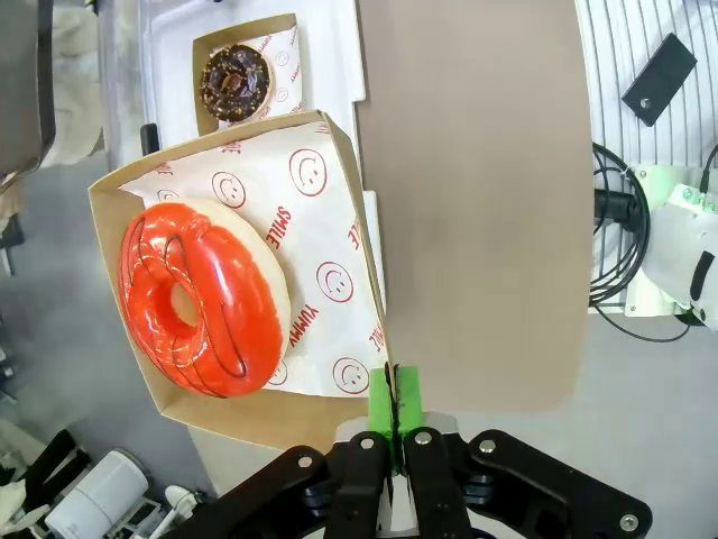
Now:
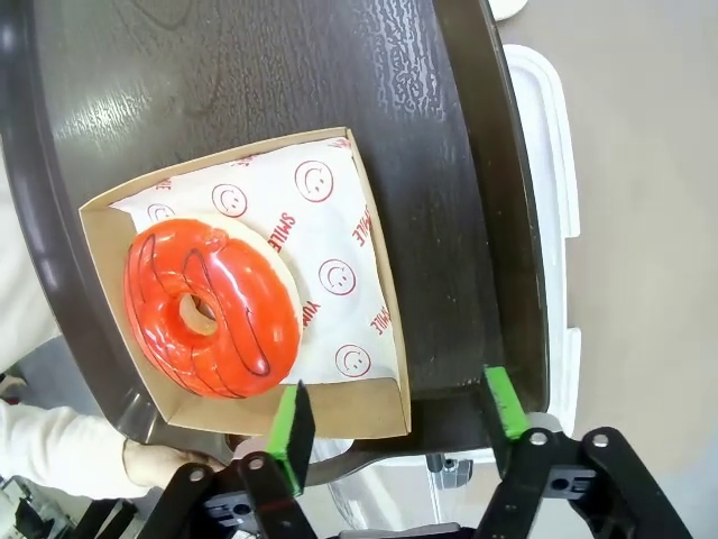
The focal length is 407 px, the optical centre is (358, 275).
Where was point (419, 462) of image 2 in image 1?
hidden
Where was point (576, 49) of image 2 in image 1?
out of view
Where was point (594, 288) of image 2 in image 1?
[394, 158]
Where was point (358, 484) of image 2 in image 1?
hidden
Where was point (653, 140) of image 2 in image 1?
[452, 23]
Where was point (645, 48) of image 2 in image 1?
out of view
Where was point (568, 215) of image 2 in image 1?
[352, 81]
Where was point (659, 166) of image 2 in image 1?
[459, 46]
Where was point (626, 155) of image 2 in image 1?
[422, 36]
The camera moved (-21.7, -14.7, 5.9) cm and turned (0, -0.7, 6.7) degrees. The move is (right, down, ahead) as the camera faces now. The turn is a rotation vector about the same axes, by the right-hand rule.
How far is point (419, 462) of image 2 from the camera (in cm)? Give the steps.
Match in image 1: hidden, so can't triangulate
Depth by eye ≈ 49.0 cm
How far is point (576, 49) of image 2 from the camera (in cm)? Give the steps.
Match in image 1: out of view, so can't triangulate
Depth by eye ≈ 30.0 cm
